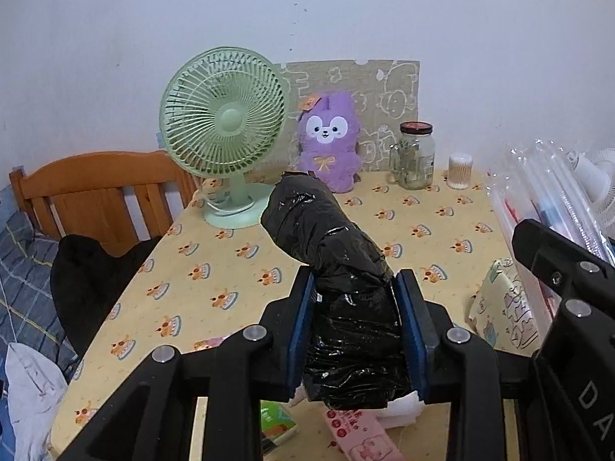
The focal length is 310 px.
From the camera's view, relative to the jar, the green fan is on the left.
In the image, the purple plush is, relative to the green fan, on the right.
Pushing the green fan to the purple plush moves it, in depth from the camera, farther
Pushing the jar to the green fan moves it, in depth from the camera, closer
